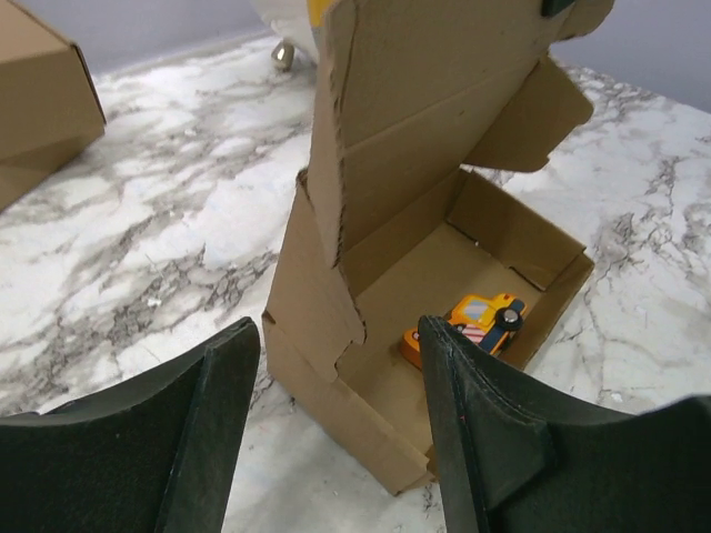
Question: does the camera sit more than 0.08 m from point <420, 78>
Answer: yes

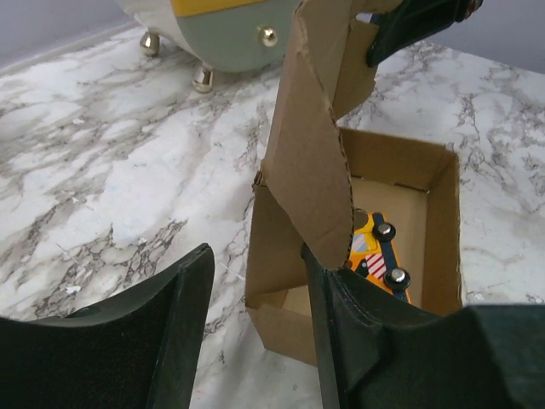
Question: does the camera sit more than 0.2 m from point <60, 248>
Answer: yes

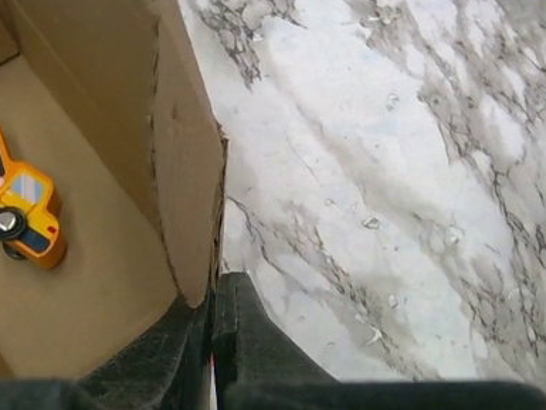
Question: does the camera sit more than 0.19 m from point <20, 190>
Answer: yes

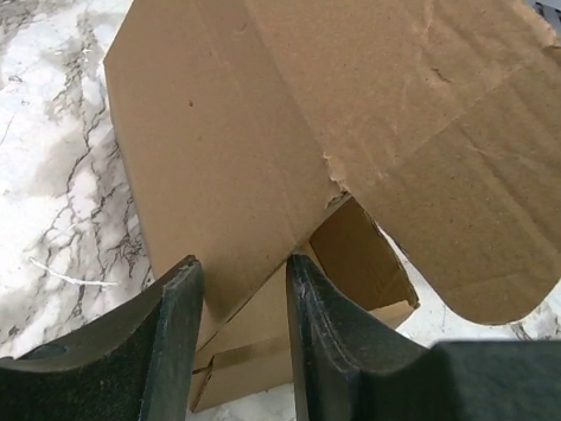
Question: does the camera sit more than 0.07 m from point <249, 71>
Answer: yes

